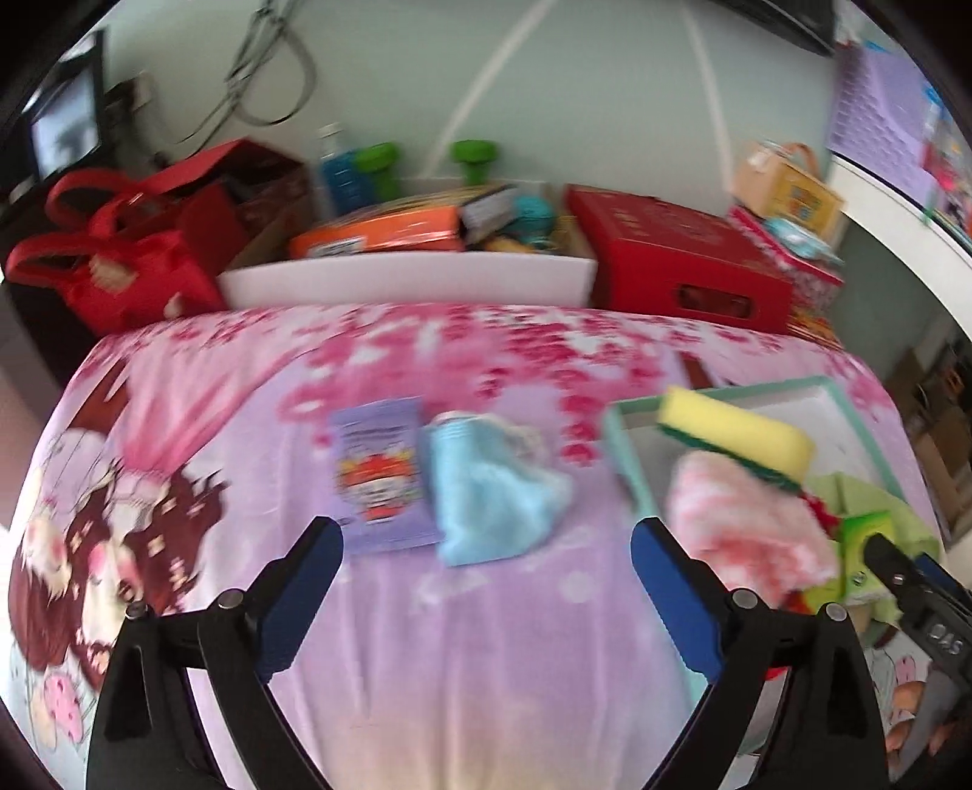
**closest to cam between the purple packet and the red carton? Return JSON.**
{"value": "purple packet"}

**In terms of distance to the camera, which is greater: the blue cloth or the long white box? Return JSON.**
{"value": "long white box"}

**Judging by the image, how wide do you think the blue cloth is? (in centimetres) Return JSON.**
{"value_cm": 7.0}

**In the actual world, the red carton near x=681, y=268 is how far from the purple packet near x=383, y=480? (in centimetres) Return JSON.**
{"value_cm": 41.6}

